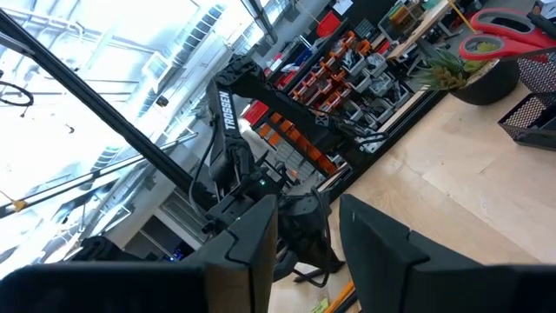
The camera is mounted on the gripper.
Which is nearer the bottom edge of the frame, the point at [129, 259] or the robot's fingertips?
the point at [129, 259]

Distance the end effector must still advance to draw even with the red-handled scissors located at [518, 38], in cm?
25.4 cm

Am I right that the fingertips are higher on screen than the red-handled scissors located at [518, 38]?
no

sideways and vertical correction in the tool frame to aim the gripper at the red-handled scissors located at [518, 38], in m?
0.266 m to the right / 0.072 m up

